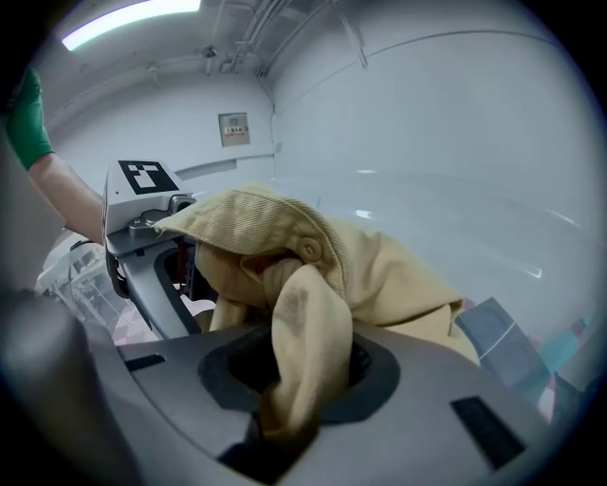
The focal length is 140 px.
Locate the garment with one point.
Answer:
(389,276)

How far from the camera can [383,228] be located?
122.3 cm

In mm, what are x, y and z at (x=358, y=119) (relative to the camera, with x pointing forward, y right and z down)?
(982, 492, -1136)

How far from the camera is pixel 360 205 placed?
1.340 m

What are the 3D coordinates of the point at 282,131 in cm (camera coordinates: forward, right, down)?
(185.0, -31.8, -177.2)

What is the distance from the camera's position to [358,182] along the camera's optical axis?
1262 millimetres

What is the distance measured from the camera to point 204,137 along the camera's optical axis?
1548mm

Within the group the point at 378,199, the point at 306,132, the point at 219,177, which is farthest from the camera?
the point at 219,177

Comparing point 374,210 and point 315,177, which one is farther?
point 315,177

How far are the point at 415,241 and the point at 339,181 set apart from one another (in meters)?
0.963

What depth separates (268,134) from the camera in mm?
2018

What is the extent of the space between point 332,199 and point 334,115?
92.1cm

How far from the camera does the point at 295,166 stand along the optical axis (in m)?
1.914

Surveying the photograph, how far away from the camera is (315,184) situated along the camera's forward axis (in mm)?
1747

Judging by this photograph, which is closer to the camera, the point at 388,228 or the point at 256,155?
the point at 388,228

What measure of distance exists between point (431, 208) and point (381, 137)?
26.73 inches

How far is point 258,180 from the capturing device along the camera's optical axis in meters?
2.265

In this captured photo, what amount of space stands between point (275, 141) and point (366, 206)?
6.185 feet
